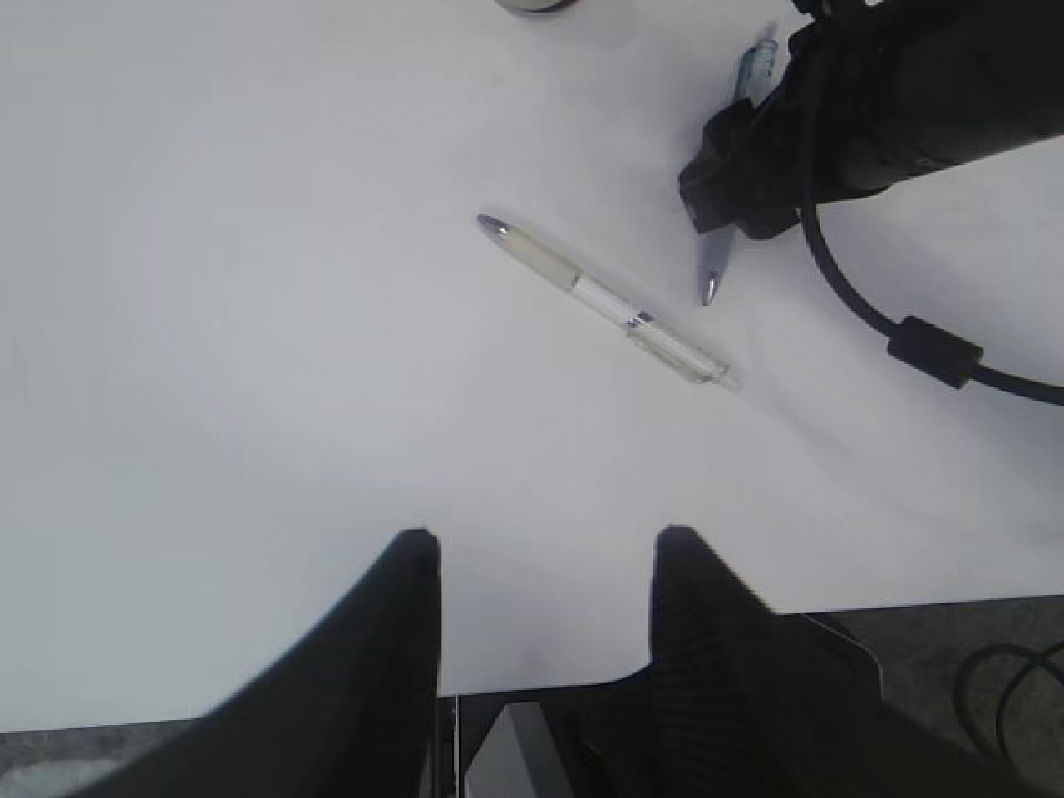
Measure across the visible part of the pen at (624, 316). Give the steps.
Actual size ≈ 14.6 cm
Endpoints: (477, 220), (734, 389)
Size in the image = √((734 − 477)² + (389 − 220)²) = 308 px
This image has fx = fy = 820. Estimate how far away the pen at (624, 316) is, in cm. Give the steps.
Depth = focal length × actual size / size in the image = 820 × 14.6 / 308 = 38.9 cm
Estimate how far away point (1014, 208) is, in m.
0.423
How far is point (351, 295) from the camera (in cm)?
37.1
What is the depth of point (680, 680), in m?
0.102
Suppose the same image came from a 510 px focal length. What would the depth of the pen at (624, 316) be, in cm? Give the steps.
Depth = focal length × actual size / size in the image = 510 × 14.6 / 308 = 24.2 cm
